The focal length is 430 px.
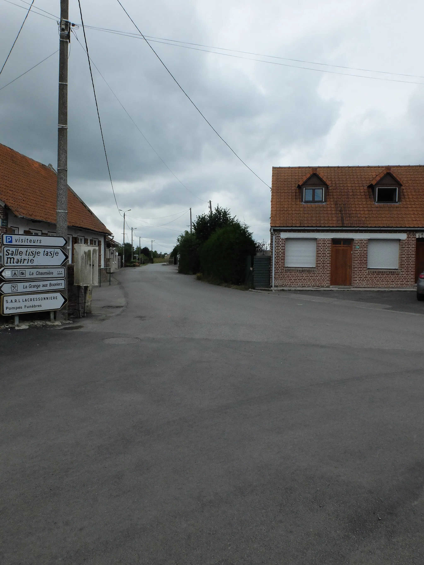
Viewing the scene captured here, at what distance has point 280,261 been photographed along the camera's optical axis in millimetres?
22891

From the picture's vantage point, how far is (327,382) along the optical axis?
5.91 metres

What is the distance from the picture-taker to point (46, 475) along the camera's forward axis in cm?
344

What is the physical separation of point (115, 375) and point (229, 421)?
2345 mm

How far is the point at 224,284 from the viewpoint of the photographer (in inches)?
1041

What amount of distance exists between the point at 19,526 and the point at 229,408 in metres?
2.59

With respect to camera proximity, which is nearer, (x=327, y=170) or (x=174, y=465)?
(x=174, y=465)

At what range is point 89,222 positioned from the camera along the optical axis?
29.2 meters

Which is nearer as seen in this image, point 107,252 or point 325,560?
point 325,560

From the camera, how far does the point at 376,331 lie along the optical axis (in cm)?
1006

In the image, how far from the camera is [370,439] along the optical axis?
13.4 ft

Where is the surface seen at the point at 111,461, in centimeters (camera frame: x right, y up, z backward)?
(-85, -152, -364)

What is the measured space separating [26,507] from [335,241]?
843 inches

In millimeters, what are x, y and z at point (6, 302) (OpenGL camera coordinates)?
(-4749, -454, -9859)

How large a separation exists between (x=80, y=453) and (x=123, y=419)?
831 mm

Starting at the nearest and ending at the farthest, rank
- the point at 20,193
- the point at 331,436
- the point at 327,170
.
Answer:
the point at 331,436 < the point at 20,193 < the point at 327,170

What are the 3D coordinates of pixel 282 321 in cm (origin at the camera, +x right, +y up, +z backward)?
(191, -105, -1161)

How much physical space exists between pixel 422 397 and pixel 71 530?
14.2 ft

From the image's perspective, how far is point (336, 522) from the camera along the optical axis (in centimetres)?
283

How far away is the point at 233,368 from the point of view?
21.9 feet

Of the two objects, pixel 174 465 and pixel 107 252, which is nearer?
pixel 174 465

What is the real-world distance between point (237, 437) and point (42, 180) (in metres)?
24.8

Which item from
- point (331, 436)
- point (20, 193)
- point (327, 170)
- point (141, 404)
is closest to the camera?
point (331, 436)
